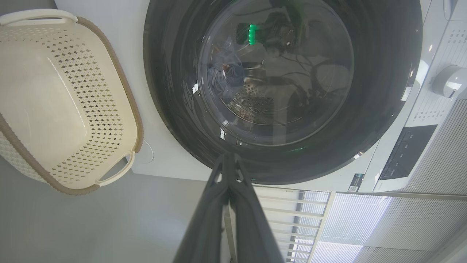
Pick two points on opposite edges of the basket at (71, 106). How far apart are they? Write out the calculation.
Physical size ≈ 28.8 cm
Endpoints: (71, 14), (71, 194)
Apparent size = 194 - 14 = 180 px
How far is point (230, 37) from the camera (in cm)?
31.6
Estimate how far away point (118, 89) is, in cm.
38.2
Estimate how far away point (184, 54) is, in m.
0.314
